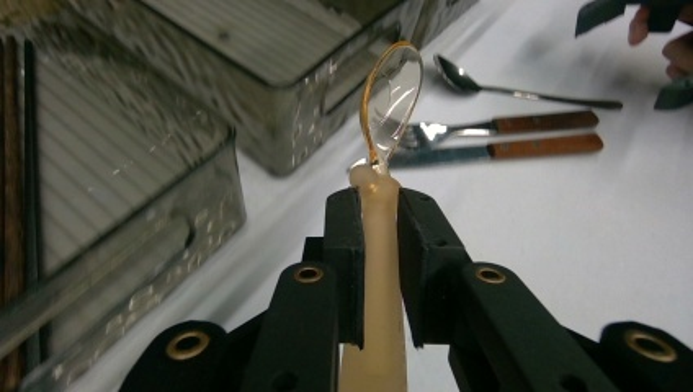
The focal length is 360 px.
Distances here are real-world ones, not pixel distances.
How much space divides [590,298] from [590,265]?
2.3 centimetres

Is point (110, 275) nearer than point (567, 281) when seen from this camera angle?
Yes

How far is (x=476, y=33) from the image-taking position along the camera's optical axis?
344 millimetres

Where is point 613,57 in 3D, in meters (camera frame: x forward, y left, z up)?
(0.359, -0.272, 0.141)

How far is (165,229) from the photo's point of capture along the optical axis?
0.142m

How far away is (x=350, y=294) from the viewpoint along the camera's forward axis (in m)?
0.076

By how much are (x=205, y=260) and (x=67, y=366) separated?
70mm

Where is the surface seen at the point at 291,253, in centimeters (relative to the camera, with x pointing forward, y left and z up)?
(20.3, 3.1, -3.3)

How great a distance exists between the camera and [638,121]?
1.024 feet

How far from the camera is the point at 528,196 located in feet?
0.822

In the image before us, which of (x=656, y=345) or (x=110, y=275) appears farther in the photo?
(x=110, y=275)

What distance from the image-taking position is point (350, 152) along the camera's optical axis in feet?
0.807

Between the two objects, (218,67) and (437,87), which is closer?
(218,67)

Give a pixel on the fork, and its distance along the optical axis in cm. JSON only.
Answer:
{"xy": [433, 133], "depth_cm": 26.4}

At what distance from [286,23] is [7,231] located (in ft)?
0.798

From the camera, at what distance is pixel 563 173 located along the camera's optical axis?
26.7cm

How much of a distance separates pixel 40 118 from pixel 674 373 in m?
0.304

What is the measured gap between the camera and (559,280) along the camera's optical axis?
0.221 meters
